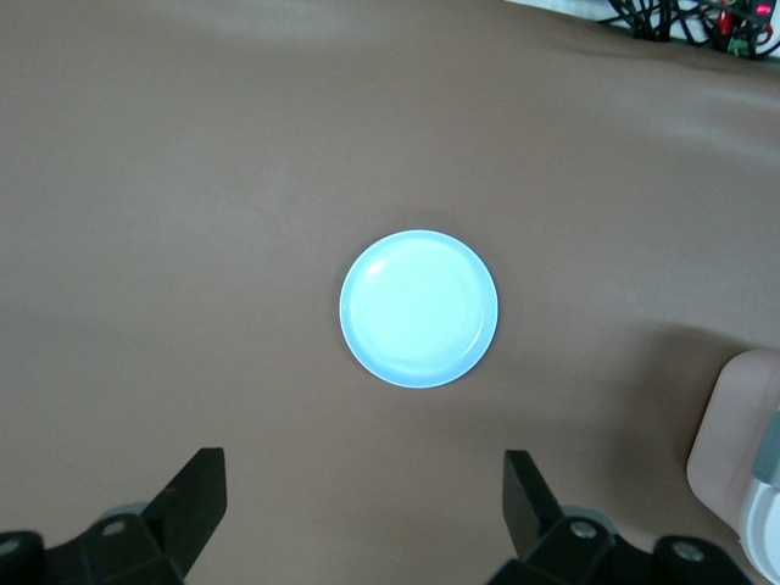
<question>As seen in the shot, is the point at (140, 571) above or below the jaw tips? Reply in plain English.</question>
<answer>In the shot, the point at (140, 571) is below the jaw tips.</answer>
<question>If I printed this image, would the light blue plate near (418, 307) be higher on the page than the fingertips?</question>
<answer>Yes.</answer>
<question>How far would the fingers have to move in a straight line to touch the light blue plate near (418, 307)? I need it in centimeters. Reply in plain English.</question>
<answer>It measures 41.1 cm.</answer>
